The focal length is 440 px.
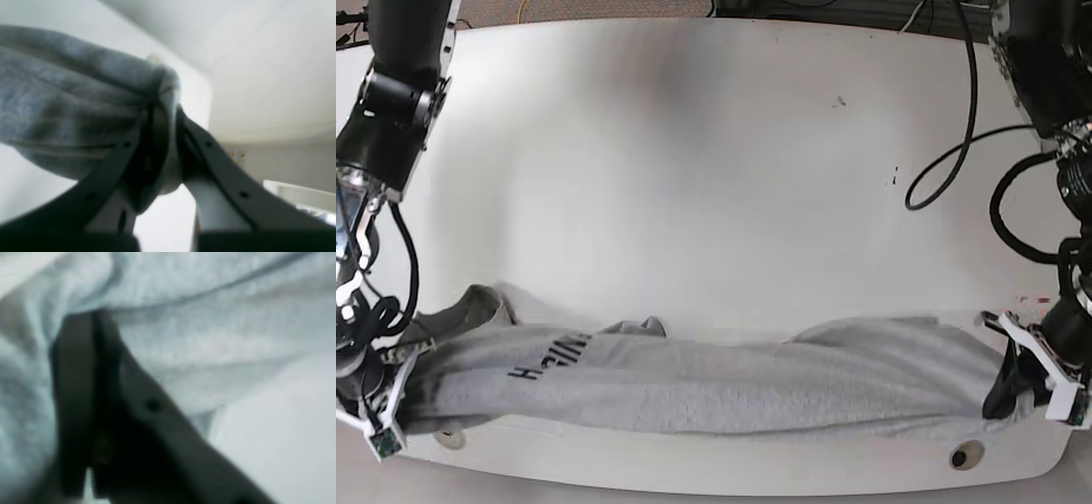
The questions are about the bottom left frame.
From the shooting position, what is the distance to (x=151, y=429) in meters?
0.085

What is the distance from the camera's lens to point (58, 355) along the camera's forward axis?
97 millimetres

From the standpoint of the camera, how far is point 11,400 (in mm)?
90

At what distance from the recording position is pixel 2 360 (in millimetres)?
90

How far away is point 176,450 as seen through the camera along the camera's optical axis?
0.080m

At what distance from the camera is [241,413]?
0.470m

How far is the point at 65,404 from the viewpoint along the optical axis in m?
0.095

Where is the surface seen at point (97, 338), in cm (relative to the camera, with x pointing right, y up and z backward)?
(-1.7, 1.0, -10.6)

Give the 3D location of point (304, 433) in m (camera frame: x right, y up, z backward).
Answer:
(0.124, -0.052, -0.460)

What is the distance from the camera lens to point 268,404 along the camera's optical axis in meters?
0.477

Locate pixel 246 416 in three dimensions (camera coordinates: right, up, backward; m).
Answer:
(0.073, -0.038, -0.468)

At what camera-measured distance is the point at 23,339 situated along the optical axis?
0.307 feet
